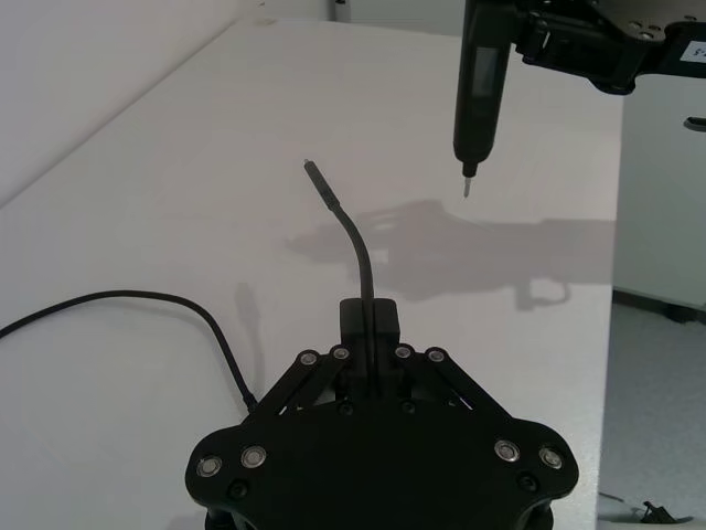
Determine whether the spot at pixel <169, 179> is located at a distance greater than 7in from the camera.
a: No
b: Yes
b
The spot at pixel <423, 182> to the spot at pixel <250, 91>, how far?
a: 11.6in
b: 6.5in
a
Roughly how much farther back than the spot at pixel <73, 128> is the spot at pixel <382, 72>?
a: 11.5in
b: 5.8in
b
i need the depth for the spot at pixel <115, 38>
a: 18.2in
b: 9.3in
a
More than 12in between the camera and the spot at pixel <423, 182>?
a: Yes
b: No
a
